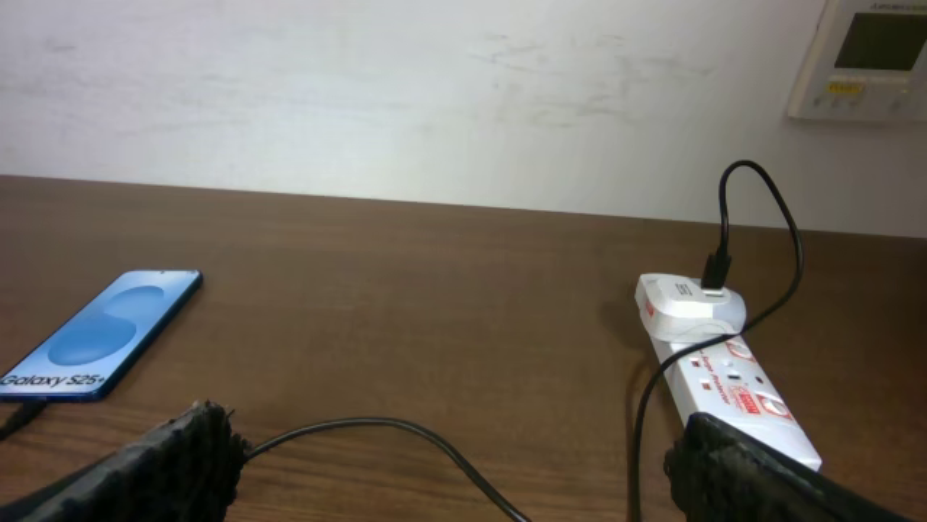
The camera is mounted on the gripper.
(1) How far forward of the tool tip is the white adapter at column 719, row 383, along the tool axis?
Solution: 18.0 cm.
(2) How far ahead along the tool axis is the phone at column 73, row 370 from the TCP?
Solution: 18.8 cm.
(3) What's the left-right separation from the fingertips to the white adapter at column 719, row 383?
Solution: Right 17.3 cm.
(4) Right or left: which way to slide the gripper toward the phone?
Solution: Left.
